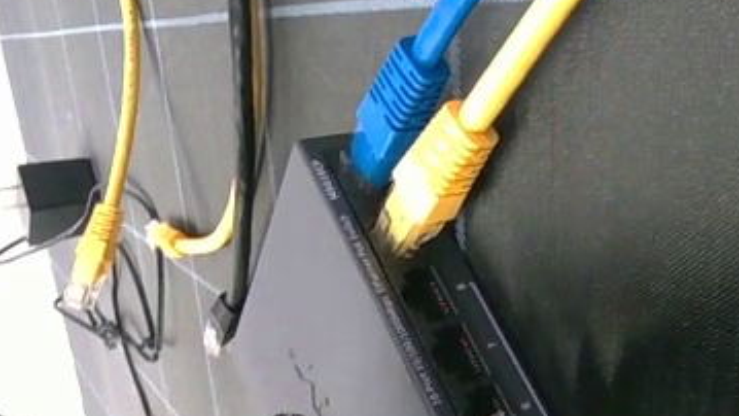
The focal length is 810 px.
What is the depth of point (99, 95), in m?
0.447
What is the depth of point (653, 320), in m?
0.134
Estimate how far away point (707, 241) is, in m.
0.121
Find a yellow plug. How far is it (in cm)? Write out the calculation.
Location: (435, 176)
Endpoints: (400, 160), (462, 205)
Span in pixels = √((462 − 400)² + (205 − 160)²) = 77 px
Real span ≈ 1.5 cm
Distance from the camera = focal length × real span / span in pixels = 810 × 1.5 / 77 = 15.8 cm
